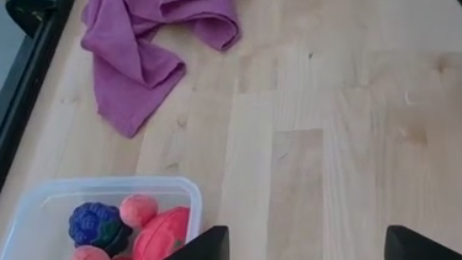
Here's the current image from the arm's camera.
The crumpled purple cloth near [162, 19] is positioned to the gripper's left.
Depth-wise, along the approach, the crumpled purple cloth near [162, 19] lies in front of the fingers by 410 millimeters.
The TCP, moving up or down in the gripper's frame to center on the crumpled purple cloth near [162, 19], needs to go 72 millimeters up.
